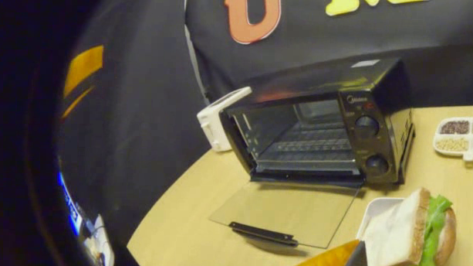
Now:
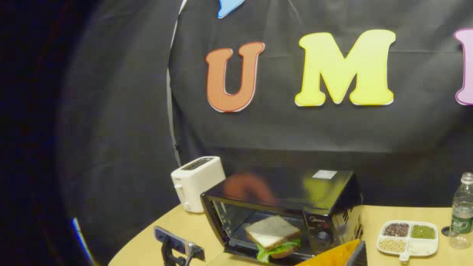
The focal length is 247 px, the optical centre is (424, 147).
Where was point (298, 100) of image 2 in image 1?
[329, 10]
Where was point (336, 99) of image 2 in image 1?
[372, 1]
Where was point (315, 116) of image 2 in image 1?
[351, 23]
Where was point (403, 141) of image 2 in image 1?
[453, 36]
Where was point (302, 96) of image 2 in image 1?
[333, 5]
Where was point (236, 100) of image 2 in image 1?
[262, 27]
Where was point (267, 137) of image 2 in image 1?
[300, 55]
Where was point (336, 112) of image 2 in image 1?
[372, 15]
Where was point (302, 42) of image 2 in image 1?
out of view
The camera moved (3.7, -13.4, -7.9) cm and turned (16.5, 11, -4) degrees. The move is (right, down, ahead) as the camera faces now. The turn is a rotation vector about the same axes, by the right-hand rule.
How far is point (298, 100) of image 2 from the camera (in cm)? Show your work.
Same point in image 1: (329, 10)
Lens distortion: too large to triangulate
Estimated depth ≈ 73.1 cm
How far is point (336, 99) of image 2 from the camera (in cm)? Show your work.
Same point in image 1: (372, 1)
Lens distortion: too large to triangulate
Estimated depth ≈ 74.3 cm
